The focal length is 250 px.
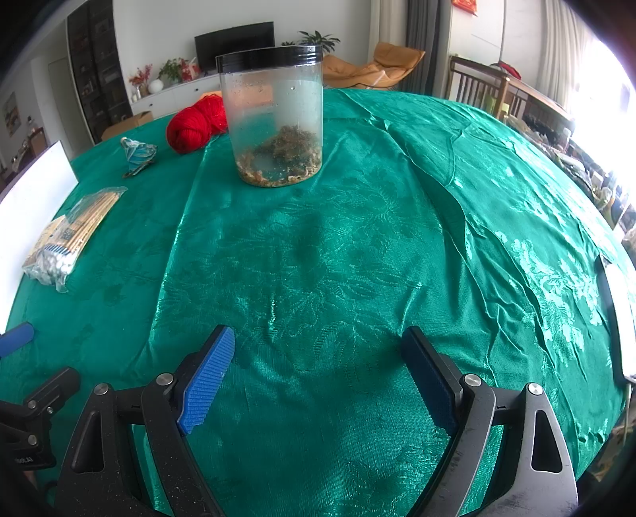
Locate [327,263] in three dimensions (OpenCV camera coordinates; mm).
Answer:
(7, 0, 144)

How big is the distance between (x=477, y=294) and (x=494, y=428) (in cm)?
8.3

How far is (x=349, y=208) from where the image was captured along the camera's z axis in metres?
0.174

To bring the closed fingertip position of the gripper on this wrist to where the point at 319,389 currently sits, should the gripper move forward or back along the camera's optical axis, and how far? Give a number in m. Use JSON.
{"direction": "back", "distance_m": 0.030}

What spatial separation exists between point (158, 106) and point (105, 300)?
311.9cm

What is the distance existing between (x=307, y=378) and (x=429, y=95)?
277.7 cm

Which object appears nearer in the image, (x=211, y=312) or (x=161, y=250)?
(x=211, y=312)

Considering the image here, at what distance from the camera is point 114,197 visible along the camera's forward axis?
20.1cm

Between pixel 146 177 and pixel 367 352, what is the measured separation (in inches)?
11.61

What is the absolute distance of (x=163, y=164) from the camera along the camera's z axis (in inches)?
9.66

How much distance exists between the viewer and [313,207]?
176 mm

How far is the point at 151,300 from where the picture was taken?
0.129 metres

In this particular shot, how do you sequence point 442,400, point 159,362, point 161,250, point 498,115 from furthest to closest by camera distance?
point 498,115 → point 161,250 → point 159,362 → point 442,400

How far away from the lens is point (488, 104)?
4.316 feet

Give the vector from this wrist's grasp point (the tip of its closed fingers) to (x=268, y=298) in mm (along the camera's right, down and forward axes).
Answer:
(-26, -17, 1)

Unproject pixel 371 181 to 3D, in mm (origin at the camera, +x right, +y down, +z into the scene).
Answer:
(48, -70, 197)

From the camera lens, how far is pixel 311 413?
0.303 feet

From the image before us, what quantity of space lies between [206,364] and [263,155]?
155mm

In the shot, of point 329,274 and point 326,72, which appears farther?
point 326,72

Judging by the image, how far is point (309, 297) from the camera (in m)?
0.129

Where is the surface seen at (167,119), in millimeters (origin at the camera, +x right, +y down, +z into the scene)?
(-327, -319, 399)

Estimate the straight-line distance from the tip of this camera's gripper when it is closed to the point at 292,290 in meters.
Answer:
0.026

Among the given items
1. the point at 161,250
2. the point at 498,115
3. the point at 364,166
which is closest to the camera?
the point at 161,250

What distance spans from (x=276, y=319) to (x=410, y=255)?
0.294ft

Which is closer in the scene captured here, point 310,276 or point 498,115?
point 310,276

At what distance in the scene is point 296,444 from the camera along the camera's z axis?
0.083 meters

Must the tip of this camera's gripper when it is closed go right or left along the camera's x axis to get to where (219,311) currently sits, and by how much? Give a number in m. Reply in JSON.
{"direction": "left", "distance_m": 0.054}
